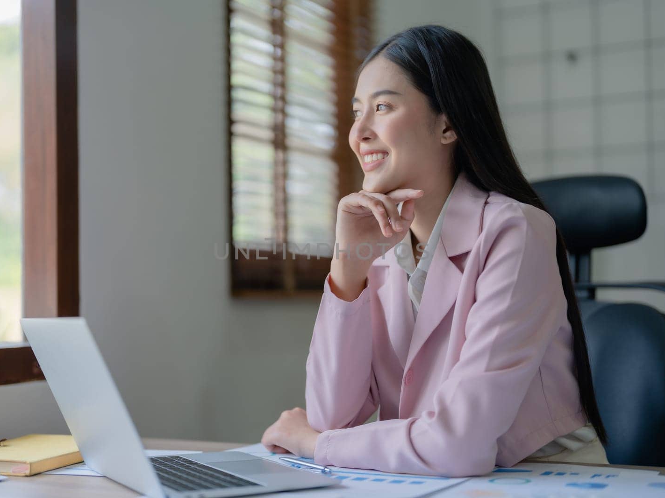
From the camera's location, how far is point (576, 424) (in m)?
1.16

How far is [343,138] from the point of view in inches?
104

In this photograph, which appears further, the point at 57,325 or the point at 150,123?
the point at 150,123

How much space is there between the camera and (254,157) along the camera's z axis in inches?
84.1

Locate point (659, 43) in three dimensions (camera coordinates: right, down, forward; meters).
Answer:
(1.30, -0.82, 3.05)

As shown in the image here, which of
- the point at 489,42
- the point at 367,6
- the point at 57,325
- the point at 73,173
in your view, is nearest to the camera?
the point at 57,325

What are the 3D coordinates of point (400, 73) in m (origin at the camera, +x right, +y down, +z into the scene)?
(0.11, -0.29, 1.26)

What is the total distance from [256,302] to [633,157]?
1.80 metres

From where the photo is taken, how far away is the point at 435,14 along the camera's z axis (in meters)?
3.18

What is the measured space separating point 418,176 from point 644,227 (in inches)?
23.5

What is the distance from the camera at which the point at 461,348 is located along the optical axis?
112 cm

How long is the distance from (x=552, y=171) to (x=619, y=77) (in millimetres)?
456

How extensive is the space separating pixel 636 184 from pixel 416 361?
0.71m

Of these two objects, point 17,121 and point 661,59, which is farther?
point 661,59

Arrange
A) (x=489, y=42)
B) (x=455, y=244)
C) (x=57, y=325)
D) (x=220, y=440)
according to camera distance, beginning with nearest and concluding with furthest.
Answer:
(x=57, y=325) < (x=455, y=244) < (x=220, y=440) < (x=489, y=42)

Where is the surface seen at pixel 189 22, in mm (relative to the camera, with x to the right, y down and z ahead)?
(-351, -558, 1858)

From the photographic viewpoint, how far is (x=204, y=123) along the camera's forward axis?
191 centimetres

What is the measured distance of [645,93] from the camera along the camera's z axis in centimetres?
307

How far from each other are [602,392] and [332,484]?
30.7 inches

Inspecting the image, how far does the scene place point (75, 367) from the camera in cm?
88

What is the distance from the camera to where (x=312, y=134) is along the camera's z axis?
97.1 inches

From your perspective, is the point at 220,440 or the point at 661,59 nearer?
the point at 220,440

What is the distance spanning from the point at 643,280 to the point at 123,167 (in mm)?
2294
